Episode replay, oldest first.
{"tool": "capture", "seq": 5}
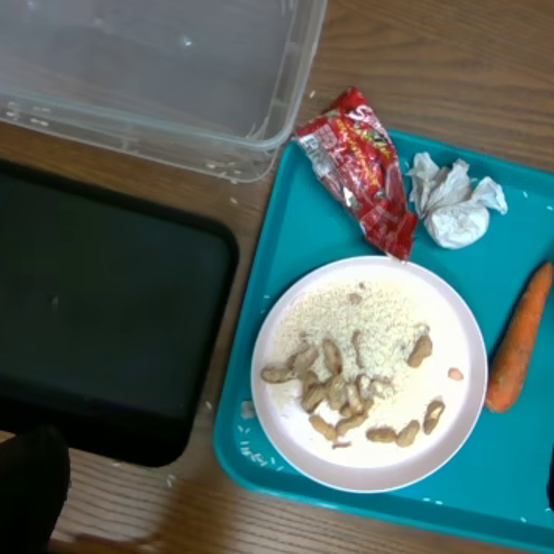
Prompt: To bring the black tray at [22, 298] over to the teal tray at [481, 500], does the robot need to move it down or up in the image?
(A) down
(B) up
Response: (A) down

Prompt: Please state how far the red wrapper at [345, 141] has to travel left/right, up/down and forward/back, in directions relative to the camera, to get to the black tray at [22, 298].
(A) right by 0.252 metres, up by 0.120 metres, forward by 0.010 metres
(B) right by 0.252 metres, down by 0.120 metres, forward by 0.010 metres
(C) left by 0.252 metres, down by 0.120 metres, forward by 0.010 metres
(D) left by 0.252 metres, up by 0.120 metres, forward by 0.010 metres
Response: (C) left by 0.252 metres, down by 0.120 metres, forward by 0.010 metres

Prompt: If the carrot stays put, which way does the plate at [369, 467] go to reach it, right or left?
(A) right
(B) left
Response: (A) right

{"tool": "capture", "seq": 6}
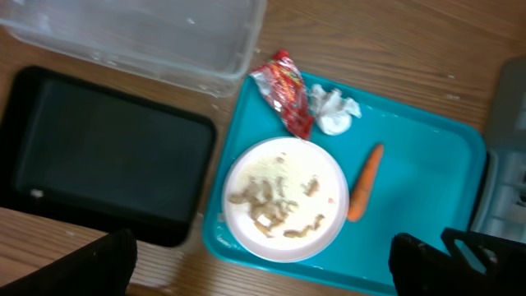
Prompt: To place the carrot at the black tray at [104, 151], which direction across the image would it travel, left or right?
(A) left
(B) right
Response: (A) left

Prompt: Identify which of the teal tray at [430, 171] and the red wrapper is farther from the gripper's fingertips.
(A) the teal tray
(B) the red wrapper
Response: (A) the teal tray

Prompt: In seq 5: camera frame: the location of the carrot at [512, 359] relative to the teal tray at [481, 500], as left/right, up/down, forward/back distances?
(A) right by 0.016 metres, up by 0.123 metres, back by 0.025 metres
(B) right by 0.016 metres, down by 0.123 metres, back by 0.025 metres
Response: (A) right by 0.016 metres, up by 0.123 metres, back by 0.025 metres

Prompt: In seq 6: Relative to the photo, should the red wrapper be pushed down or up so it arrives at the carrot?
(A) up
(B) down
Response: (B) down

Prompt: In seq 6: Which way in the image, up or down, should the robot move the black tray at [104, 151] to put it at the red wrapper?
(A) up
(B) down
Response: (A) up

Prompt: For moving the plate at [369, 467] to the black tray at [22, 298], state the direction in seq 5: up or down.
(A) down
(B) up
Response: (B) up

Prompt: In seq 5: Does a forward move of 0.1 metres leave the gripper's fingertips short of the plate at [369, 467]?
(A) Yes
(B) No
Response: (A) Yes

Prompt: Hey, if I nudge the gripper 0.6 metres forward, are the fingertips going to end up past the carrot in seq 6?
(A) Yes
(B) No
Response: (A) Yes

